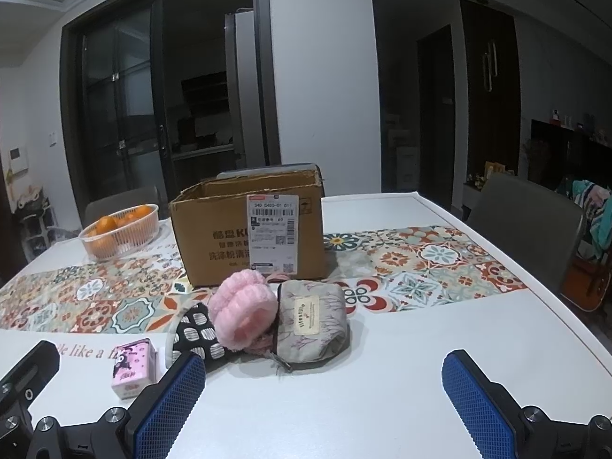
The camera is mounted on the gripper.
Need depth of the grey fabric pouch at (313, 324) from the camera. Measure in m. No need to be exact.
~0.31 m

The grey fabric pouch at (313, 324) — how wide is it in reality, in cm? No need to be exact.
~8 cm

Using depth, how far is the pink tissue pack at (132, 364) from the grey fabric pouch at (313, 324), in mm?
~218 mm

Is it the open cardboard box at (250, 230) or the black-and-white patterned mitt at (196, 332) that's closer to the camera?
the black-and-white patterned mitt

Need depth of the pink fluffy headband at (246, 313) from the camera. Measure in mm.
~279 mm

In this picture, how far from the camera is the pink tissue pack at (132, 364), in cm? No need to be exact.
~27 cm

